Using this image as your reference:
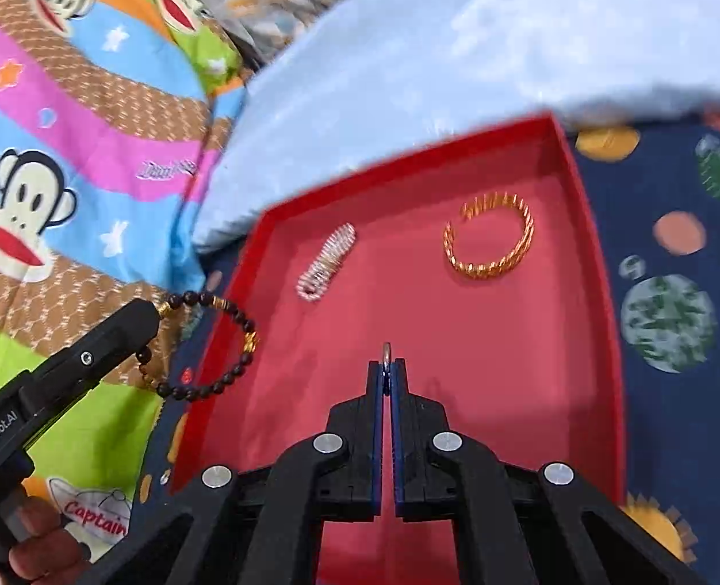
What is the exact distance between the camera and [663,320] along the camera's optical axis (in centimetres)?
12.3

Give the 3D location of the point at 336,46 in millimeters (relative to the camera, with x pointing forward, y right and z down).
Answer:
(550, -52, -458)

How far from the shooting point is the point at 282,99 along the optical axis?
501 millimetres

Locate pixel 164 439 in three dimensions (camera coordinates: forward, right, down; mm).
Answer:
(309, -206, 152)

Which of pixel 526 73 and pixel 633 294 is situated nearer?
pixel 633 294

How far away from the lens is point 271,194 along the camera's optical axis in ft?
1.100

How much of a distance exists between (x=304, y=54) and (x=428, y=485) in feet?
2.698

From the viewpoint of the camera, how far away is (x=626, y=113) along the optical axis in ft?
0.557

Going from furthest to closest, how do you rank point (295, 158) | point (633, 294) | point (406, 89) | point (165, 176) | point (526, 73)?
point (165, 176)
point (295, 158)
point (406, 89)
point (526, 73)
point (633, 294)

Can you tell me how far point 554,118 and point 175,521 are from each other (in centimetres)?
23.3

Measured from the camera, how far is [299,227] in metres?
0.296

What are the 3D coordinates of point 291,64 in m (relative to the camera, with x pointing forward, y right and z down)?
(0.652, -0.157, -0.492)

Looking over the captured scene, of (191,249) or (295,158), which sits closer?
(295,158)

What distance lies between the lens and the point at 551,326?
0.159 metres

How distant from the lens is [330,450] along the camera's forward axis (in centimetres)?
7.6

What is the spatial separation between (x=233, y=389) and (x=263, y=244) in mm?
121

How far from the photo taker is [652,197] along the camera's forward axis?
152mm

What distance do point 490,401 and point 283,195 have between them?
25.4 centimetres

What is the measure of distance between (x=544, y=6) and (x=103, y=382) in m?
0.677

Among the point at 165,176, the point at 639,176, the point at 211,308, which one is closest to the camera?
the point at 639,176

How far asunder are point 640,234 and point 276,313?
0.878 ft

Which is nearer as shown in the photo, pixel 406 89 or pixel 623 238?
pixel 623 238

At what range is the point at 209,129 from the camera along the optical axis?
543mm
